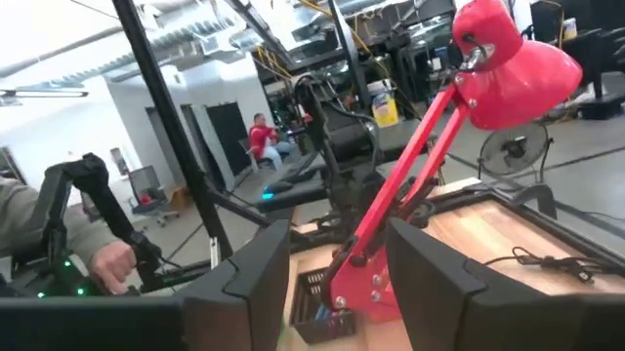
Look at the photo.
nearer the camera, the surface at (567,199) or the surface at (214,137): surface at (567,199)
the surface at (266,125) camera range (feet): 17.6
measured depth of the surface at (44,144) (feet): 15.6
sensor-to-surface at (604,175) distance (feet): 7.9
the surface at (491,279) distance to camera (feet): 0.2
